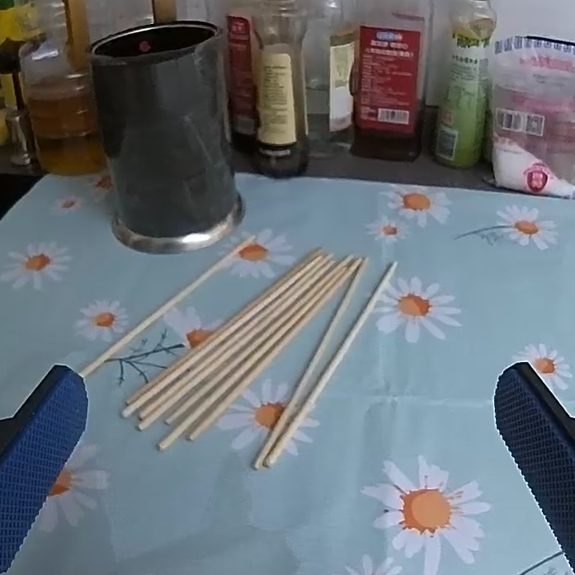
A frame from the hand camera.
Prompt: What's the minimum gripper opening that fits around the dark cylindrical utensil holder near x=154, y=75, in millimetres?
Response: Approx. 95mm.

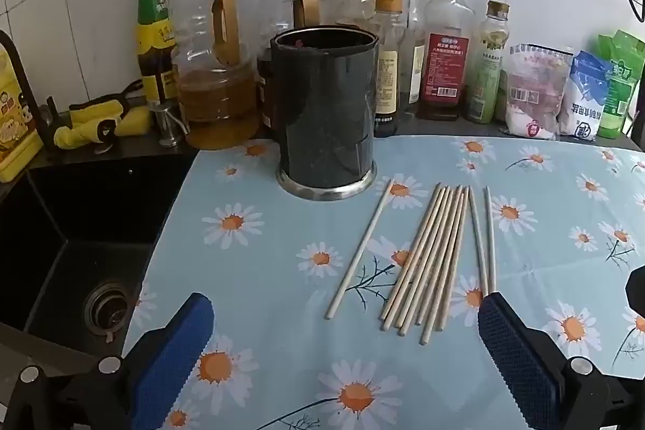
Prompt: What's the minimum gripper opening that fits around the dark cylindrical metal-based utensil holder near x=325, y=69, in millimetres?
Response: Approx. 94mm.

